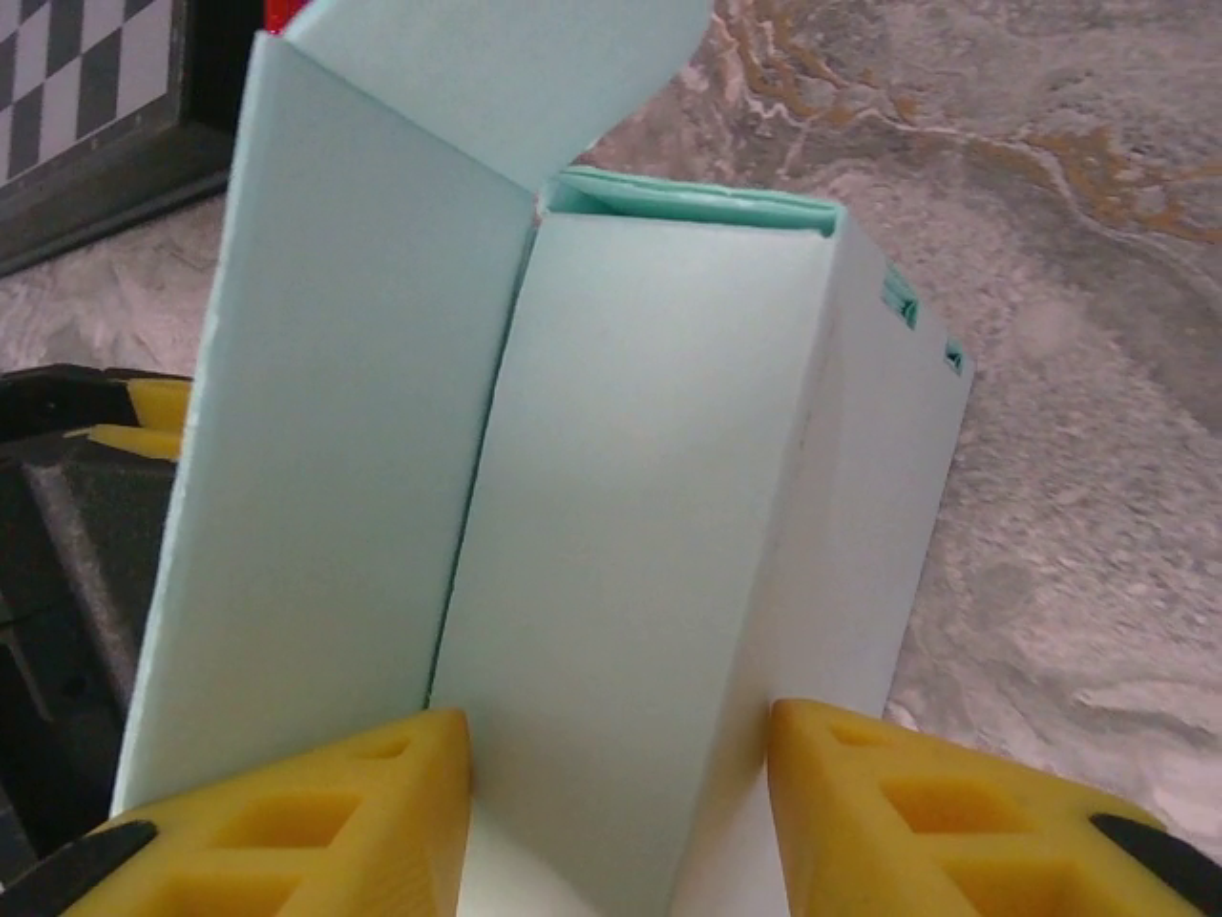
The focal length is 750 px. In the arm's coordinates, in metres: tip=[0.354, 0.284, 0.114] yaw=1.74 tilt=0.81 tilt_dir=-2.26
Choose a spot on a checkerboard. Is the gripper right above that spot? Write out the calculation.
Checkerboard: at (83, 62)
Spot straight below the gripper: (621, 741)
Gap right in the picture ~ -0.305 m
Gap up in the picture ~ 0.245 m
Picture right, in the arm's axes = (cos(yaw), sin(yaw)) = (cos(1.74), sin(1.74)) = (-0.168, 0.986)
Picture up, in the arm's axes = (-sin(yaw), cos(yaw)) = (-0.986, -0.168)
Move = gap right * picture right + gap up * picture up = -0.305 * (-0.168, 0.986) + 0.245 * (-0.986, -0.168) = (-0.190, -0.342) m
Target = tip + move = (0.354, 0.284) + (-0.190, -0.342) = (0.164, -0.058) m
Length of the move = sqrt((-0.190)**2 + (-0.342)**2) = 0.391 m
Lined up (within 0.02 m)? 0.391 >= 0.02, so no
